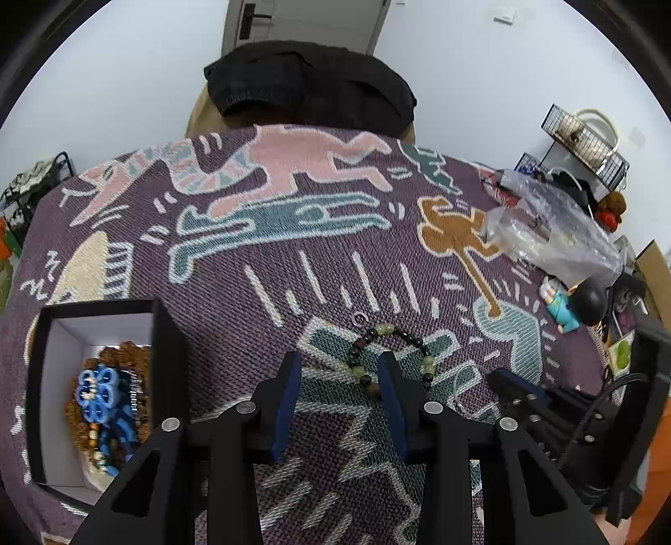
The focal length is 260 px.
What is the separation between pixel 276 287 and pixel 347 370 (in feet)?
0.276

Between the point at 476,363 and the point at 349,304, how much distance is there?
0.409ft

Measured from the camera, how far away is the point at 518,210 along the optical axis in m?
0.316

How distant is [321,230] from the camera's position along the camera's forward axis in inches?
9.67

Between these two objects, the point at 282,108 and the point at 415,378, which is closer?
the point at 415,378

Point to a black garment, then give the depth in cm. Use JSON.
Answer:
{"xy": [310, 84], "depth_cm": 41.2}

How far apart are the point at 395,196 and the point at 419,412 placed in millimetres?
294

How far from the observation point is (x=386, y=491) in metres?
0.129

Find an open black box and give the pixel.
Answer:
(100, 308)

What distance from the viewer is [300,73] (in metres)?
0.386

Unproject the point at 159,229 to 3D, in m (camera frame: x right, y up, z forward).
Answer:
(-0.175, 0.061, 0.204)

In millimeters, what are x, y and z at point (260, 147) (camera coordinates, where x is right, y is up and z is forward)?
(-99, 186, 285)

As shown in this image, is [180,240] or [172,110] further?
[172,110]

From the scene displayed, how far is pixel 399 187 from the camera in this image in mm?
331

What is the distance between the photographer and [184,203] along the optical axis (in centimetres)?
23.1

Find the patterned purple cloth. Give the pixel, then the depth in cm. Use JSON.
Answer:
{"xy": [235, 302], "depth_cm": 18.4}

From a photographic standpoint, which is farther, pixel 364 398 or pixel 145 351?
pixel 364 398

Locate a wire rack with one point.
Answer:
(587, 142)

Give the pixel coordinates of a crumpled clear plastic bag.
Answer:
(553, 234)

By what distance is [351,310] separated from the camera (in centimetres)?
20.2

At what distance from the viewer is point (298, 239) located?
0.233 metres

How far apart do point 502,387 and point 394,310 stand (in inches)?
4.58
